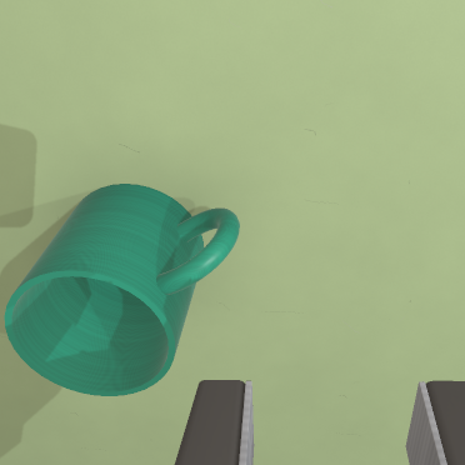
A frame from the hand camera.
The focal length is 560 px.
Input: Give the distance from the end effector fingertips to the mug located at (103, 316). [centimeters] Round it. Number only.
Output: 22
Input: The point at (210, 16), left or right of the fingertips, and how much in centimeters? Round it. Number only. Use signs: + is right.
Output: -4
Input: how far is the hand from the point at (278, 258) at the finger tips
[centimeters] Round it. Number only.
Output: 20
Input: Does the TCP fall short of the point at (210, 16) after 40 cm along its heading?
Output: No
